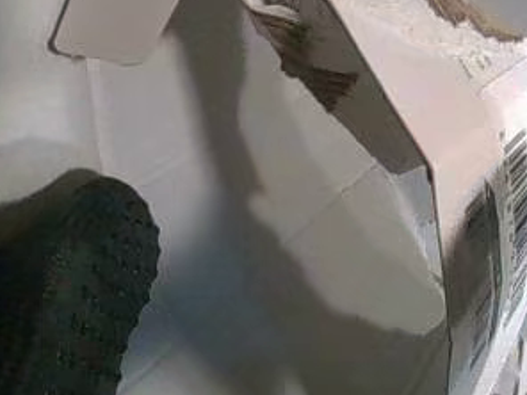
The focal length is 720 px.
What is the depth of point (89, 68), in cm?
10.7
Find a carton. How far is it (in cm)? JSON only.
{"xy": [210, 54], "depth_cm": 13.1}
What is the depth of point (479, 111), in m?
0.11
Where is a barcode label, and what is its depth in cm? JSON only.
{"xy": [520, 196], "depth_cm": 11.5}
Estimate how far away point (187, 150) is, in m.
0.13
